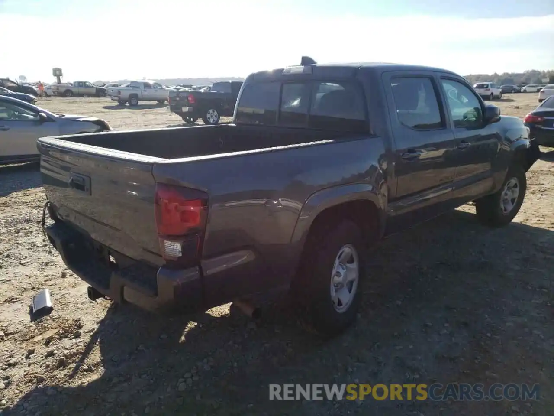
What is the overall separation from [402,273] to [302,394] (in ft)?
6.86

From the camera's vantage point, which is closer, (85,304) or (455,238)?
(85,304)

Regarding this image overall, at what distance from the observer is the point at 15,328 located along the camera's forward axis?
346 cm

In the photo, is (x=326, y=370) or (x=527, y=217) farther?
(x=527, y=217)

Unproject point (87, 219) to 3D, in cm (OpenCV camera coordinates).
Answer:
(-129, 8, 293)

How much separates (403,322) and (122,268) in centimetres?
228

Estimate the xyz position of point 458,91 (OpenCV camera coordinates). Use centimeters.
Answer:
(197, -126, 466)

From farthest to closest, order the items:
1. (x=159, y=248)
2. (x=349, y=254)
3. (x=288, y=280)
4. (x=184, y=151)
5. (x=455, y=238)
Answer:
(x=455, y=238) > (x=184, y=151) > (x=349, y=254) > (x=288, y=280) > (x=159, y=248)

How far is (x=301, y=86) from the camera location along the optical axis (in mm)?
4109

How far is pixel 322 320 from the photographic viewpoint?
10.2ft

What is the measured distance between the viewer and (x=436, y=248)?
508 centimetres

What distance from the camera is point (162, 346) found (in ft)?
10.7

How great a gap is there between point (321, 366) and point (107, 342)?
1.62m

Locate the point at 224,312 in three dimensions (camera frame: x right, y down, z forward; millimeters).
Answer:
(-447, 896, 3699)

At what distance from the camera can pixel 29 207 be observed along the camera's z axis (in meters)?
6.61

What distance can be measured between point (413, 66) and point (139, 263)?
10.1 ft

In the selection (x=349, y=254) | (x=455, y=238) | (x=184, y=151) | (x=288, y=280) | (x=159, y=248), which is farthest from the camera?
(x=455, y=238)

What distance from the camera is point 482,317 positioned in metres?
3.63

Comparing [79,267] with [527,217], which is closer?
[79,267]

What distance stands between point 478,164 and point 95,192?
4002mm

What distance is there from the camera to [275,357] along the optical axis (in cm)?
315

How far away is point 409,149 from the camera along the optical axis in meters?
3.71

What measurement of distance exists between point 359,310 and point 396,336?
0.45 metres
